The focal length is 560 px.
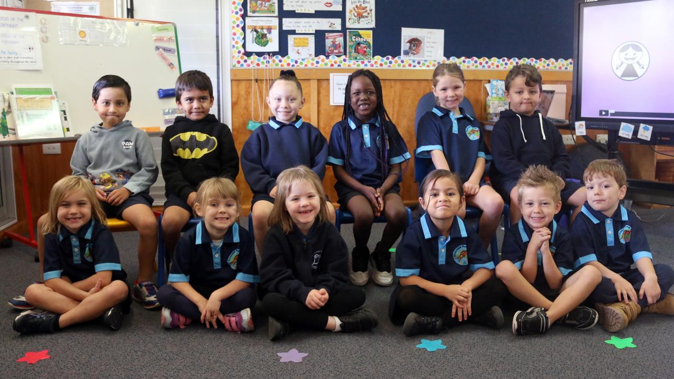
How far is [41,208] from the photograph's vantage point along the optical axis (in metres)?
3.46

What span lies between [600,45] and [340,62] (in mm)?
1549

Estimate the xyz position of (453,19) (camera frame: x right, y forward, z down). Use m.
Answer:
(0.79, 3.79, -1.15)

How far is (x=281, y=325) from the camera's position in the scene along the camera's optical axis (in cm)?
187

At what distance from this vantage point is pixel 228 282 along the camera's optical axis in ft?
6.71

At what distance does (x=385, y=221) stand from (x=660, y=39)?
1.90 metres

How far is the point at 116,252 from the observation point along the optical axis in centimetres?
205

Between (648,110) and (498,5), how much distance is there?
4.19 ft

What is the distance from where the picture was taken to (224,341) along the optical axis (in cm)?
187

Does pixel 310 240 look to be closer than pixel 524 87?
Yes

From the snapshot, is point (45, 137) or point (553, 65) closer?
point (45, 137)

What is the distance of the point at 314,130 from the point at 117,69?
1262mm

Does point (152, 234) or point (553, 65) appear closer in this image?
point (152, 234)

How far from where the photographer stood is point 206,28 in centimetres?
355

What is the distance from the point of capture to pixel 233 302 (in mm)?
1985

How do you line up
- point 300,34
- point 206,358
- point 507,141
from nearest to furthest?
point 206,358 < point 507,141 < point 300,34

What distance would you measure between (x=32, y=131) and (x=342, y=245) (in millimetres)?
1765

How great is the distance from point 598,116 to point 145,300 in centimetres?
261

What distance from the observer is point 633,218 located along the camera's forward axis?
2150mm

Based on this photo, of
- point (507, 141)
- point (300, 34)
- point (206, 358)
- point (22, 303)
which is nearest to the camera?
point (206, 358)

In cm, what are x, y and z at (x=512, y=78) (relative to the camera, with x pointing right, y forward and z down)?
(85, 271, -54)

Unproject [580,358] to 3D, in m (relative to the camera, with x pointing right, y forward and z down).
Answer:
(0.75, 1.73, 0.52)

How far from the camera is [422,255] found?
203 cm
